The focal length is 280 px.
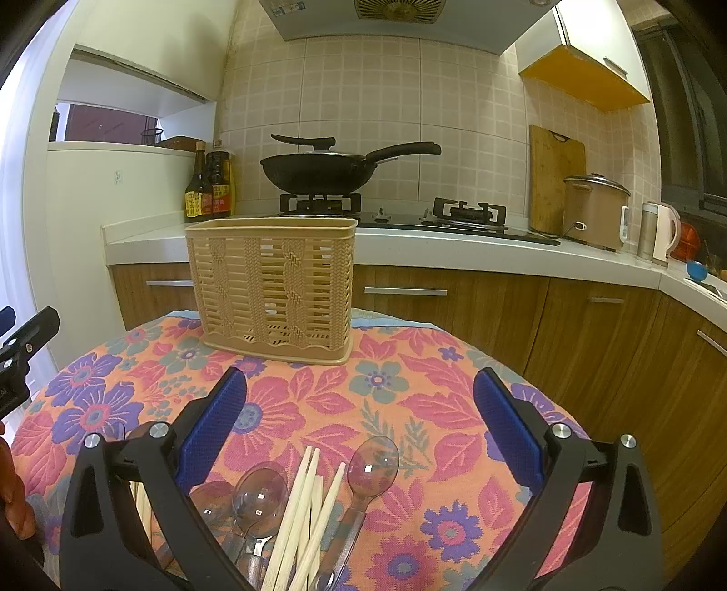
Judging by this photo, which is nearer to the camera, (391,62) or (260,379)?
(260,379)

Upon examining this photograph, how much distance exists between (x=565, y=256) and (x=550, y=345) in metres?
0.213

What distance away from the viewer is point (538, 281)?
1.554ft

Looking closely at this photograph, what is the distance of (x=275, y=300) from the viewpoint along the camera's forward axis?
0.273 metres

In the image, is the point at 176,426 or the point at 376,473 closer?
the point at 176,426

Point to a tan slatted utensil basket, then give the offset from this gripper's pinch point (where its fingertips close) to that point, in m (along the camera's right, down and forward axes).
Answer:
[273,287], offset (-0.089, -0.045, 0.139)

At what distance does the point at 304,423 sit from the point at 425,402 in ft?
0.368

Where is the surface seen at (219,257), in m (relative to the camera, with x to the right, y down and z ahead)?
(-0.148, -0.039, 0.262)

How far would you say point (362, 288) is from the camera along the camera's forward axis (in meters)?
0.481

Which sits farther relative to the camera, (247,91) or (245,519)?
(247,91)

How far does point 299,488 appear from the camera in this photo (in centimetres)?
14.7

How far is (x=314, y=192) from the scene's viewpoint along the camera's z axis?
678mm

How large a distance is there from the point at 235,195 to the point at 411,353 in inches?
39.02

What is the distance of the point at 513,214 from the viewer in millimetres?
979

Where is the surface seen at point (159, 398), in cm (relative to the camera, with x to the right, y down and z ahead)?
(-20.2, 10.3, 21.1)

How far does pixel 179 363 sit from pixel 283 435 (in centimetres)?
16.8

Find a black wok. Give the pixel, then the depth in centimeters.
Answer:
(318, 171), 60.2 centimeters

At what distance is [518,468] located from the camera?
0.063 meters

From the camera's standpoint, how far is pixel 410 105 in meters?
0.859
